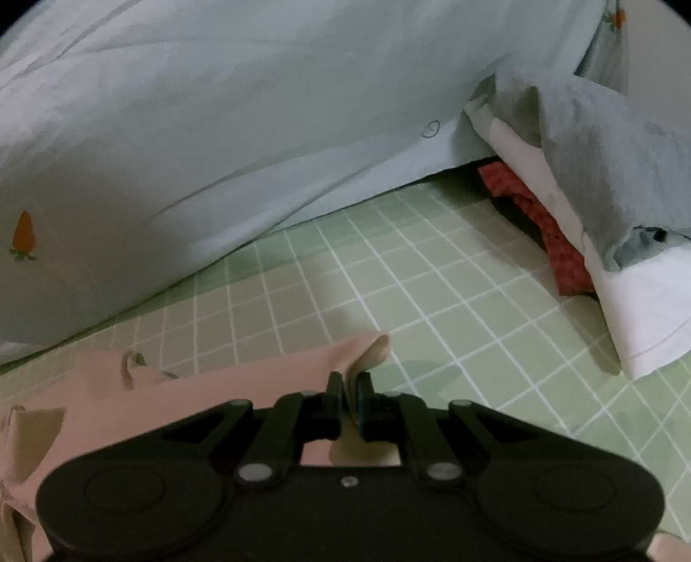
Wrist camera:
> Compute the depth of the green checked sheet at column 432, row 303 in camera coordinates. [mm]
about 262 mm
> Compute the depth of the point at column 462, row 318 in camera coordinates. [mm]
about 246 mm
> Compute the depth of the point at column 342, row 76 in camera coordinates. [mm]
about 229 mm
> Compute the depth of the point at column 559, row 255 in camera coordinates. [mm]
about 246 mm
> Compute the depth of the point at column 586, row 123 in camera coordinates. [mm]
about 164 mm
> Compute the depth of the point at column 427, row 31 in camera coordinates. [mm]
about 213 mm
